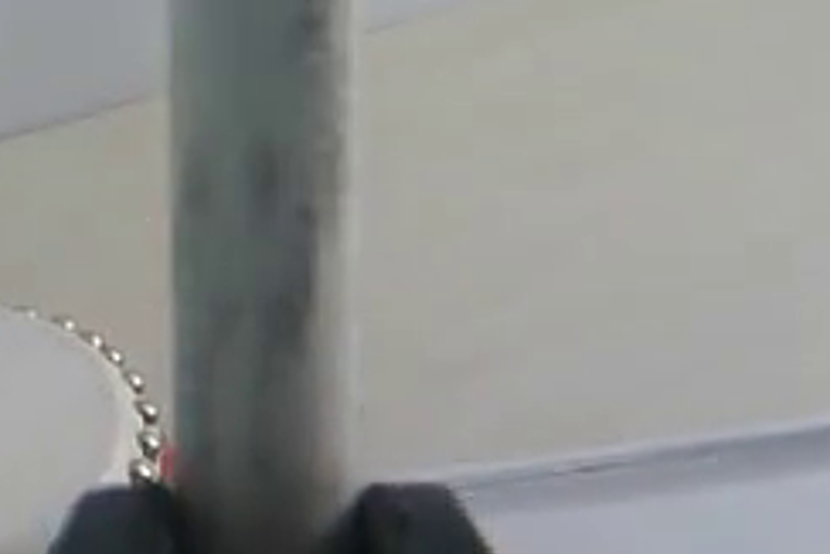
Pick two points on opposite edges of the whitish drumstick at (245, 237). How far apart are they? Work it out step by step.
Real size ≈ 1.1 cm
Edges: (173, 238), (346, 237)
Size in pixels = √((346 - 173)² + (238 - 237)²) = 173 px
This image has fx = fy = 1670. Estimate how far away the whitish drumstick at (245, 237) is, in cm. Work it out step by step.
Depth = focal length × real size / size in pixels = 1670 × 1.1 / 173 = 10.6 cm
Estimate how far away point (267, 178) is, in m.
0.10
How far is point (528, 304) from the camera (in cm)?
66.6
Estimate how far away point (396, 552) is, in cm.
10.3
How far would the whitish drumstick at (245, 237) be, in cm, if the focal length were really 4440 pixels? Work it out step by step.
Depth = focal length × real size / size in pixels = 4440 × 1.1 / 173 = 28.2 cm
